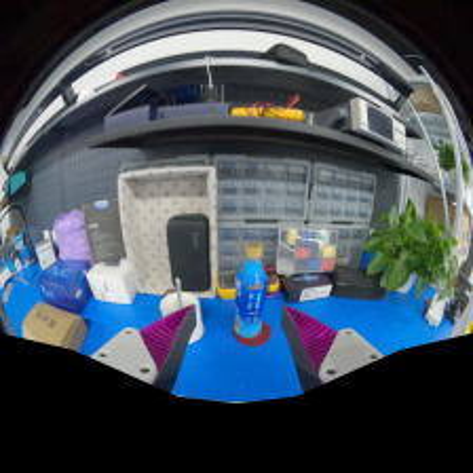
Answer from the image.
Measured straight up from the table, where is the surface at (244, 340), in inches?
0.0
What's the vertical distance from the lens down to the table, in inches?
13.5
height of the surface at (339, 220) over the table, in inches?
8.2
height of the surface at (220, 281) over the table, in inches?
1.7
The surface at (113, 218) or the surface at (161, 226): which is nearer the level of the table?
surface at (161, 226)
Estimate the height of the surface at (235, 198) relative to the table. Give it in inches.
10.4
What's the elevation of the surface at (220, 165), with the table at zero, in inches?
14.1
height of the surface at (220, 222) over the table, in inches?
7.7
